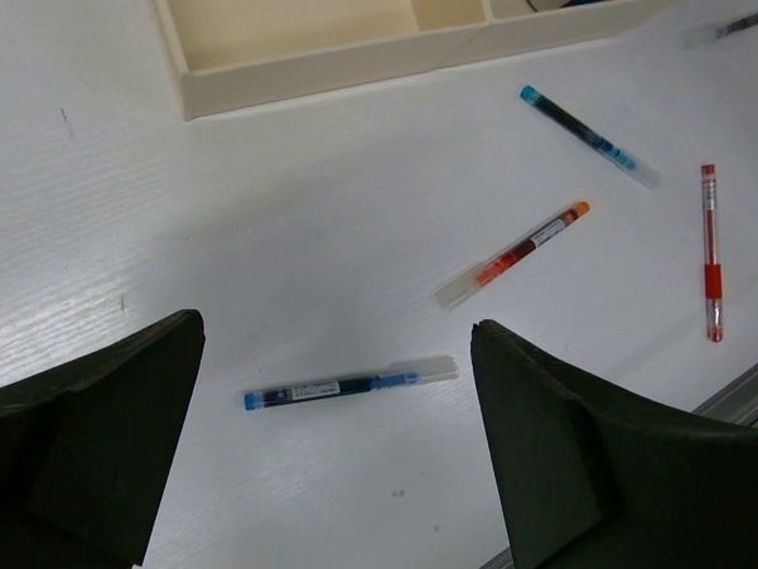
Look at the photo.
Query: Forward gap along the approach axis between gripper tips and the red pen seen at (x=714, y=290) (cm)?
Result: 16.9 centimeters
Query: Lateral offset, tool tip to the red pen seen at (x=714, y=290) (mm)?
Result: right 307 millimeters
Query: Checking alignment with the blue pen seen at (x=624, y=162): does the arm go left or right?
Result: right
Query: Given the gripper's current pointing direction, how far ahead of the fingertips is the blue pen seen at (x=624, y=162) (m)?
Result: 0.227 meters
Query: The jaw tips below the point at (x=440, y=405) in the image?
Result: no
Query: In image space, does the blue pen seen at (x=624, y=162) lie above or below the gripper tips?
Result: above
